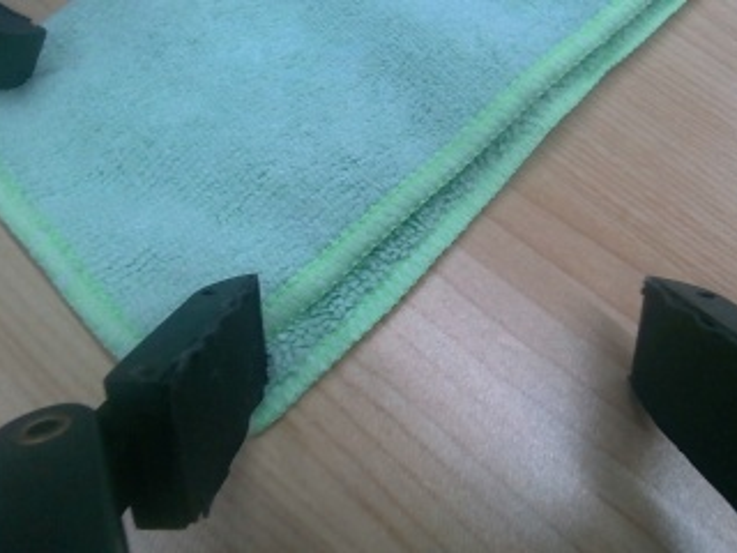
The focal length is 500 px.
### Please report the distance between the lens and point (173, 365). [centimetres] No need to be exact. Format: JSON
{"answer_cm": 6}

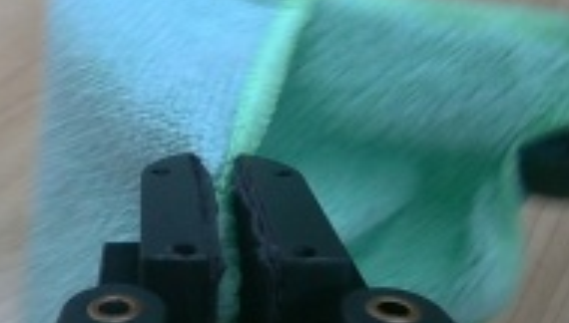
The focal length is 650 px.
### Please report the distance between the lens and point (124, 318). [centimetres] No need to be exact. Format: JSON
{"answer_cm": 7}

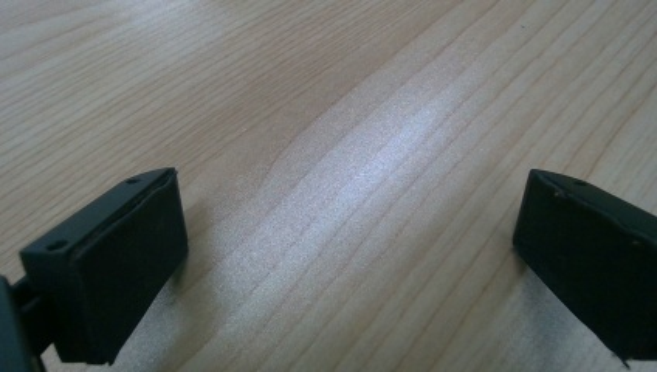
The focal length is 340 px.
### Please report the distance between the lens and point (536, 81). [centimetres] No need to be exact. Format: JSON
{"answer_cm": 12}

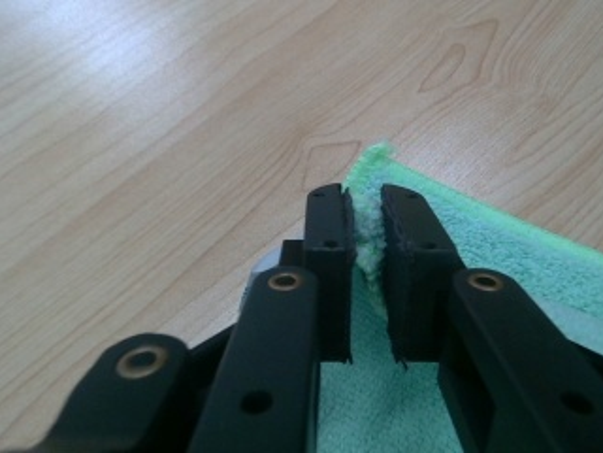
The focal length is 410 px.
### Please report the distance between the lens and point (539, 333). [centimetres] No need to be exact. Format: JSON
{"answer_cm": 6}

